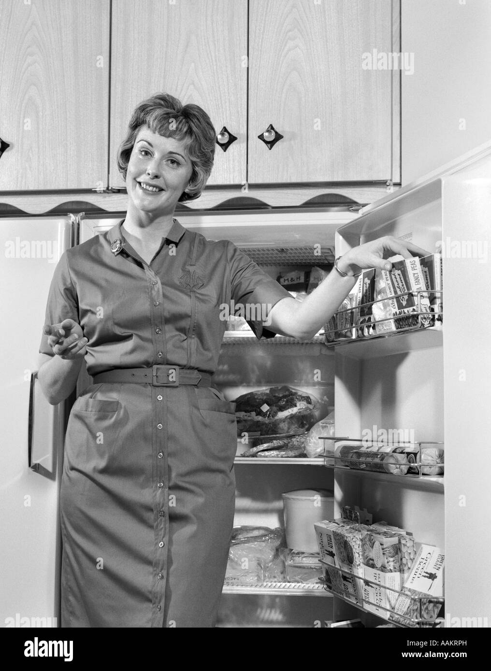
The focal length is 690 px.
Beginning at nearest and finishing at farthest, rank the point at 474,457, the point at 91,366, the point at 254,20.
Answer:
the point at 474,457
the point at 91,366
the point at 254,20

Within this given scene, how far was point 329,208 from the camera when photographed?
197 centimetres

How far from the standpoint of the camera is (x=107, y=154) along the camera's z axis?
2062 mm

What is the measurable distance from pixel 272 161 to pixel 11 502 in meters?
1.22

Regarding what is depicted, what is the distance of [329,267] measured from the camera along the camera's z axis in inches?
95.7

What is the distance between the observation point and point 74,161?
81.6 inches

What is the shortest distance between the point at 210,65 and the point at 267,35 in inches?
7.4

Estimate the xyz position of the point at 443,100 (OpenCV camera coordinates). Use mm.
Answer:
(524, -621, 1813)

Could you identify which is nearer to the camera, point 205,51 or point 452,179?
point 452,179

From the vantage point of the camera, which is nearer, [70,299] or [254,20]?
[70,299]

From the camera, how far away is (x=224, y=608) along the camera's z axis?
242 cm

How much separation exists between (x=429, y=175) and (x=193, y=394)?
0.72 m

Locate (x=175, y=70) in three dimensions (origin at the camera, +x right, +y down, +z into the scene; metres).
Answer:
(-0.21, -0.79, 2.05)

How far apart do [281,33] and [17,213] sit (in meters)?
0.97

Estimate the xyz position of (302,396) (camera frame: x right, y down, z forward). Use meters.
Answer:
(0.19, 0.21, 2.33)

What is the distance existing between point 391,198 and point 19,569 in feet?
4.63

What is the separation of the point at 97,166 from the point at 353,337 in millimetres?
942

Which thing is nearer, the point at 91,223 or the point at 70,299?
the point at 70,299

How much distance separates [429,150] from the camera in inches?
72.7

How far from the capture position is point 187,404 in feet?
5.18

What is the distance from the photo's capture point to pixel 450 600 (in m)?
1.34

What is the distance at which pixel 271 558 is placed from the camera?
2.24 meters

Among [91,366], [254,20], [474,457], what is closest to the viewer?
[474,457]
